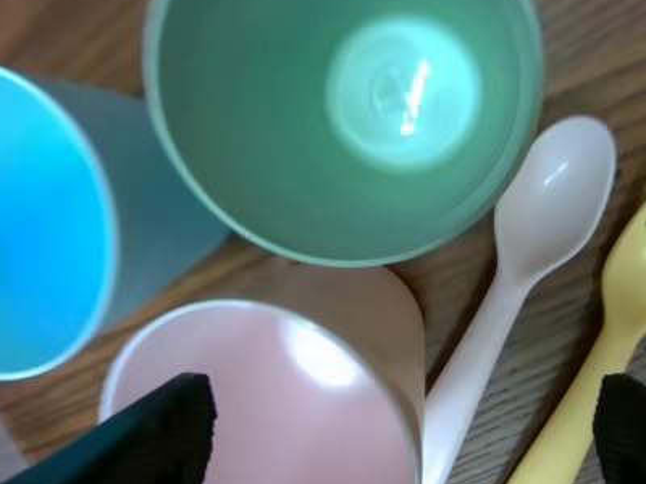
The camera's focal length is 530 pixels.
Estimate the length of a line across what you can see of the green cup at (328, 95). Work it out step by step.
Actual size ≈ 7.7 cm
Edge pixels: (149, 95), (540, 95)
Size in the image = 540 − 149 = 391 px
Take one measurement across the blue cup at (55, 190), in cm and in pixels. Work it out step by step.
Actual size ≈ 6.6 cm
Edge pixels: (55, 83), (55, 365)
Size in the image = 365 − 83 = 282 px
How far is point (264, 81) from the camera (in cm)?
13.9
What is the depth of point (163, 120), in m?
0.104
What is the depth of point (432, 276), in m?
0.191
